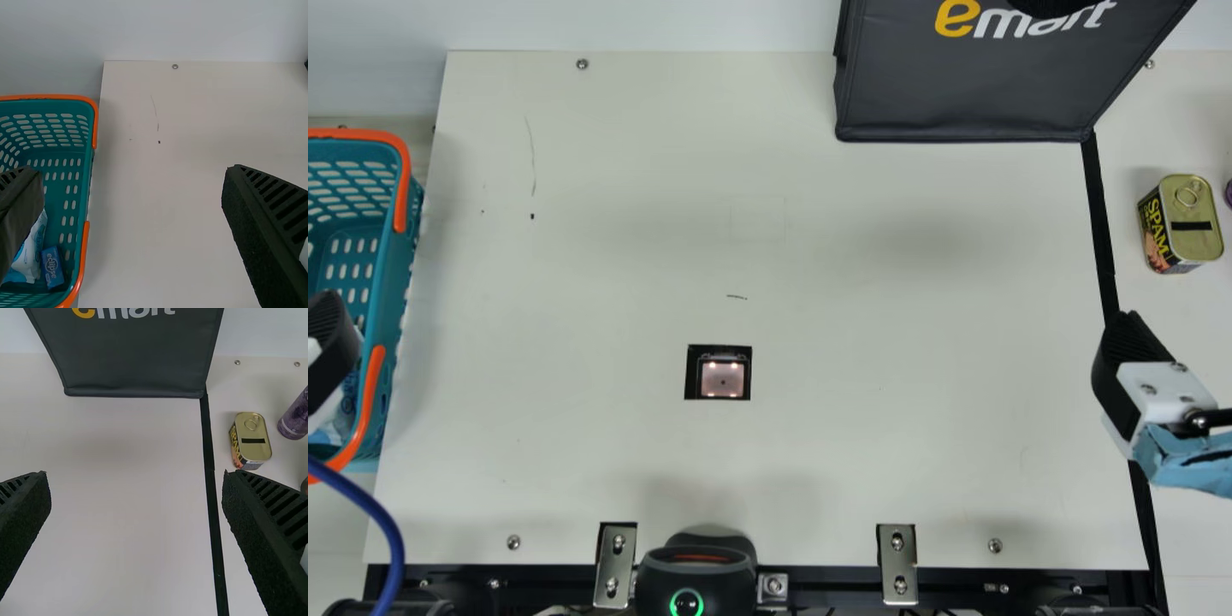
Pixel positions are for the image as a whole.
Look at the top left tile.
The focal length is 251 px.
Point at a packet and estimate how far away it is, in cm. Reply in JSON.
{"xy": [52, 267], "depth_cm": 50.4}
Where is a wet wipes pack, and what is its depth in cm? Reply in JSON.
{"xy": [31, 253], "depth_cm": 49.3}
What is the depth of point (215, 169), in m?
0.475
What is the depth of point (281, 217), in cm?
8.3
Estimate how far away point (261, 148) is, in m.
0.496
